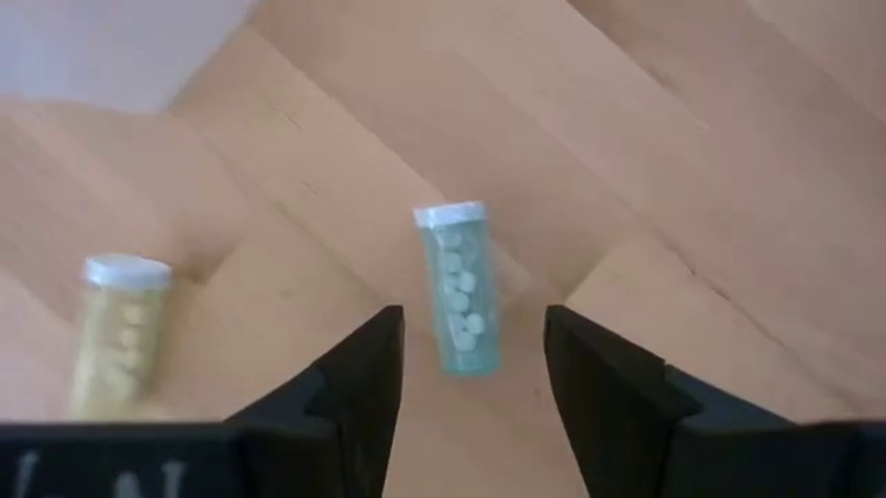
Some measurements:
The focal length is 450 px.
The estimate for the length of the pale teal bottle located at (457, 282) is 0.068m.
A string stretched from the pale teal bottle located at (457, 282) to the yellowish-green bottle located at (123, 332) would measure 0.137m.
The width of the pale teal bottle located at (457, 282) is 0.025m.
